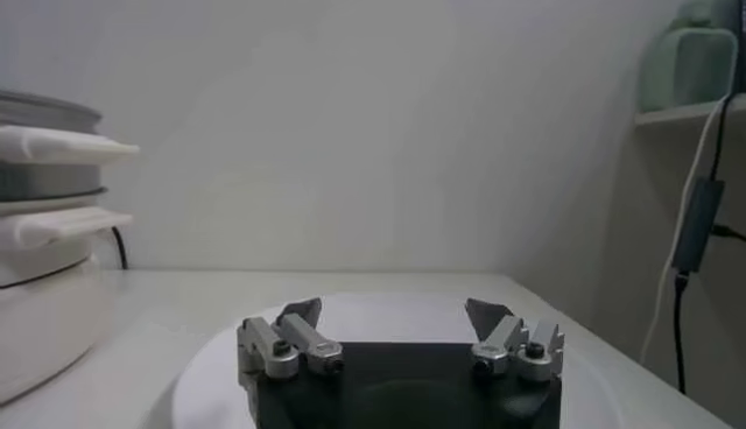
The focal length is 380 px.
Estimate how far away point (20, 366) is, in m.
0.272
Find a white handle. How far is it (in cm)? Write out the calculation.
Location: (29, 145)
Edge pixels: (68, 163), (69, 131)
Size in the image = sqrt((69 - 68)^2 + (163 - 131)^2) = 32 px
Physical size ≈ 2.2 cm
Distance from the camera = focal length * physical size / size in the image = 380 * 2.2 / 32 = 26.1 cm
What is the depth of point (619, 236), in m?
0.699
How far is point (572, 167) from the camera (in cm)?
66.9
